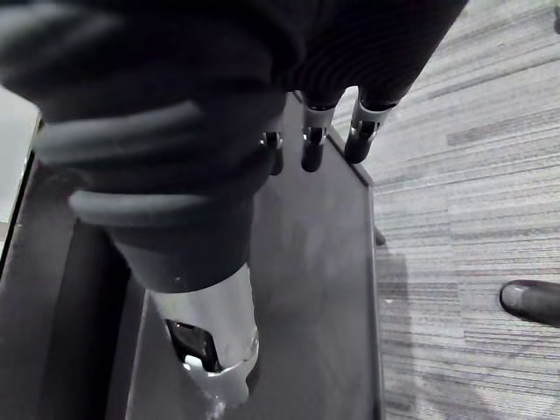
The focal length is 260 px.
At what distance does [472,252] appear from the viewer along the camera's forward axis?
0.54 m

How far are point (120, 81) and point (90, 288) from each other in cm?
8.4

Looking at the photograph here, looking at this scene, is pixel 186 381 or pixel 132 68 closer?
pixel 132 68

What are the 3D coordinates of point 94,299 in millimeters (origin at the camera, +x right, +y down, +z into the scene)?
(-65, 29, 96)

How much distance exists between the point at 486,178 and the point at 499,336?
1.036 ft

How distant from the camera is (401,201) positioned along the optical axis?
2.128 ft

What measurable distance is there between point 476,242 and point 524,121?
280mm

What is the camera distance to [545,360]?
435 mm

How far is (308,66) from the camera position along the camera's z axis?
0.06m

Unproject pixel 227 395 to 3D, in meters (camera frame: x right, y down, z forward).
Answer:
(-0.015, 0.059, 0.089)

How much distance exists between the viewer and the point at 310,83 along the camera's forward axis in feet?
0.23

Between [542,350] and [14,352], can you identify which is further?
[542,350]

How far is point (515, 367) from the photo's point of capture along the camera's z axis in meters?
0.46

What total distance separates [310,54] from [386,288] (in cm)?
64.6

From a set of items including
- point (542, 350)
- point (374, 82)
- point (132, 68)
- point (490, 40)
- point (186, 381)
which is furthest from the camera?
point (490, 40)

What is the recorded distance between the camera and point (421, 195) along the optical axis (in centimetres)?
62.4

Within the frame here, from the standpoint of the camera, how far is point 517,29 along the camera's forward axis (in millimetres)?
603

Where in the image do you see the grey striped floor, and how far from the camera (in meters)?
[472, 175], 0.573 meters
